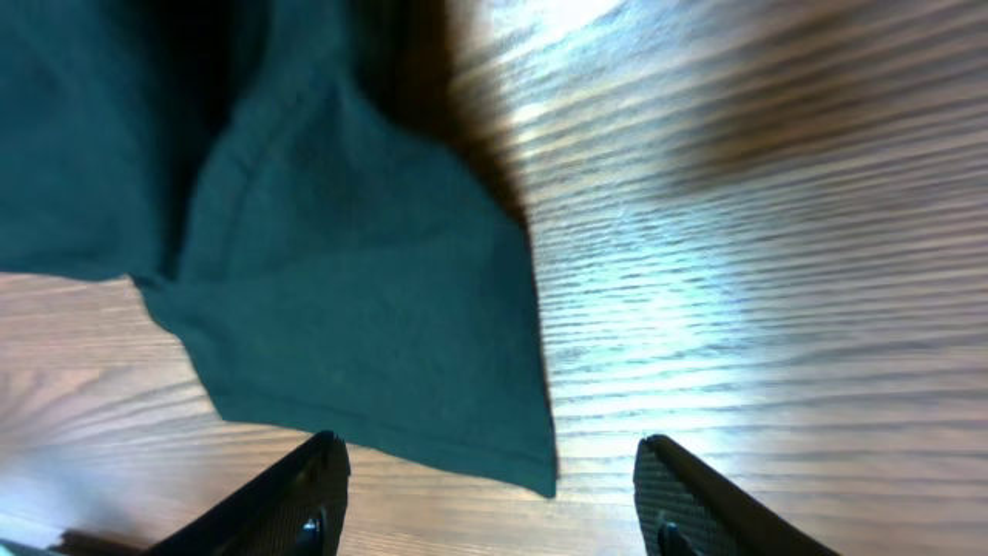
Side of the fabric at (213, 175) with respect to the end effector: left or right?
Pretty sure it's left.
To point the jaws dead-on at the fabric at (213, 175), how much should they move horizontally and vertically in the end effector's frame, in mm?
Move the gripper 85mm to the left and 36mm up.
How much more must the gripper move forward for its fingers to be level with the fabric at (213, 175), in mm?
Something like 80mm.
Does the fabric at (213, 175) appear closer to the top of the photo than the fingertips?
Yes.
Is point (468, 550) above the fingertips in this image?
No.
